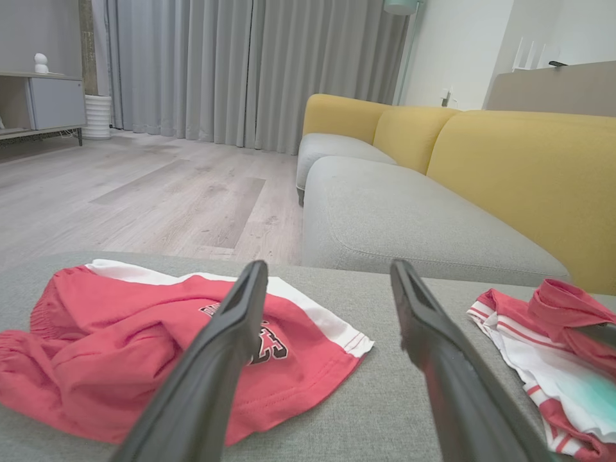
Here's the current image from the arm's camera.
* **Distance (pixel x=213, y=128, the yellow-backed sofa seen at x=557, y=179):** 3.30 meters
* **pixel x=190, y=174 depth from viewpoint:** 2.18 meters
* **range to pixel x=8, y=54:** 2.10 meters
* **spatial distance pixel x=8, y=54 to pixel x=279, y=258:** 2.42 meters
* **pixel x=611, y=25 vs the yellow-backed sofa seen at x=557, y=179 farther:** pixel x=611, y=25
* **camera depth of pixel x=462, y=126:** 1.31 meters
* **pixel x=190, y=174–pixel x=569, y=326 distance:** 2.23 meters
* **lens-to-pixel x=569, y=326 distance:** 0.23 meters
